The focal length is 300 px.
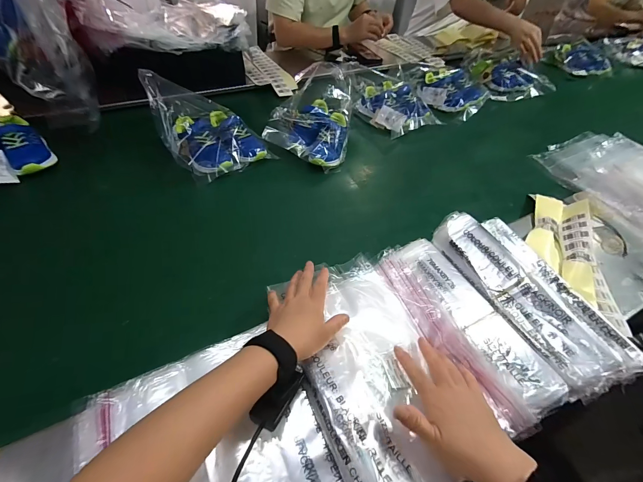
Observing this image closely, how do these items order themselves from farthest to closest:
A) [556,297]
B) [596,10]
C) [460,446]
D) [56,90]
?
[596,10] → [56,90] → [556,297] → [460,446]

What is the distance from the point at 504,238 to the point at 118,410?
0.624 metres

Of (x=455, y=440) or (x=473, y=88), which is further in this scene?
(x=473, y=88)

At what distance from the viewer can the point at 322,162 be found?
0.696 m

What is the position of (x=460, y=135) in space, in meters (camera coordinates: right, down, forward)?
(0.404, -0.309, 0.861)

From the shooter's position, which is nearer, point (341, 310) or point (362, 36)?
point (341, 310)

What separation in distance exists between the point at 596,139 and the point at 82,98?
4.259ft

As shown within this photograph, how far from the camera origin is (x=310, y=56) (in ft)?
3.900

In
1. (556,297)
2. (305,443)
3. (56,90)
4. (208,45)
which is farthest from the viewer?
(208,45)

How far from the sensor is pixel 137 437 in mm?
229

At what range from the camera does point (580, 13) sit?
165.7 centimetres

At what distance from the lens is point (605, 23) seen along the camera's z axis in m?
1.627

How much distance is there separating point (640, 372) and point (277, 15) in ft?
4.337

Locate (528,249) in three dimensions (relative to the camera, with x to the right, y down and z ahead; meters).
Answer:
(0.345, 0.015, 0.494)

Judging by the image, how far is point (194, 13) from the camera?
2.862 ft

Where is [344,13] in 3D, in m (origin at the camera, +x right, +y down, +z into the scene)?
(0.093, -0.918, 1.192)

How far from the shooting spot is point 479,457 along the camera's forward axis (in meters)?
0.283

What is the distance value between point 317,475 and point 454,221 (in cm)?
41.3

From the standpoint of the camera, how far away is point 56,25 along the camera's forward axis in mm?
593

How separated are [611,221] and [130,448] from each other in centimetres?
91.0

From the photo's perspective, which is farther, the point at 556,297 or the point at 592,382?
the point at 556,297

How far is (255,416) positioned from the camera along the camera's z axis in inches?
12.79

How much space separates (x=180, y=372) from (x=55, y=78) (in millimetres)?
709
